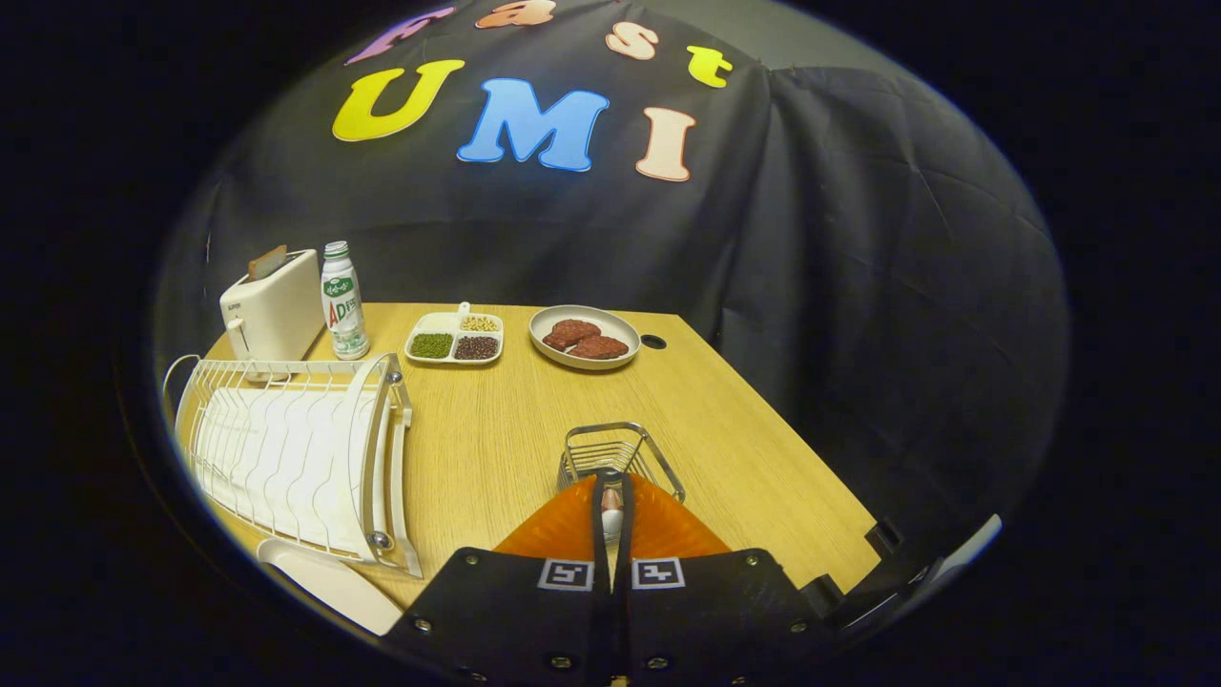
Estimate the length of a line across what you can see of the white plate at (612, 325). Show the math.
Real span: about 21.4 cm
Edges: (530, 324), (637, 351)
Apparent span = sqrt((637 - 530)^2 + (351 - 324)^2) = 110 px
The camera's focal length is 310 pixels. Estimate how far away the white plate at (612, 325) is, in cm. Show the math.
Depth = focal length * real span / apparent span = 310 * 21.4 / 110 = 60.3 cm
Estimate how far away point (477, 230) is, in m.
0.629
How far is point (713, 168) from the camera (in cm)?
74.4
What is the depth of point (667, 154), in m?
0.677
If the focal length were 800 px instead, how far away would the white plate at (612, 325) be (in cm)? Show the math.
Depth = focal length * real span / apparent span = 800 * 21.4 / 110 = 155.6 cm
